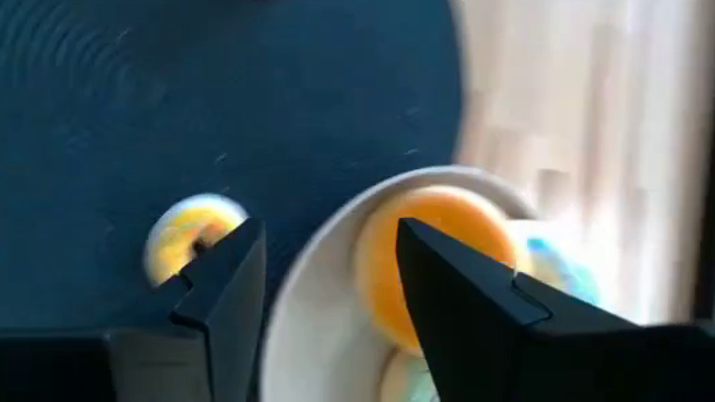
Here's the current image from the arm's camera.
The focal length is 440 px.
1. Measured only along the gripper's pointing direction, how far away from the fingertips is the tan bowl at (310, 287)?
[A] 401 millimeters [B] 38 millimeters [C] 83 millimeters [D] 183 millimeters
[C]
2. How far across, left or right, is the yellow-white donut from the jaws?
[A] right: 61 millimeters [B] left: 61 millimeters
[B]
3. By how much should the gripper move forward to bring its tips level with the yellow-white donut?
[A] 75 millimeters [B] 20 millimeters [C] 38 millimeters
[A]
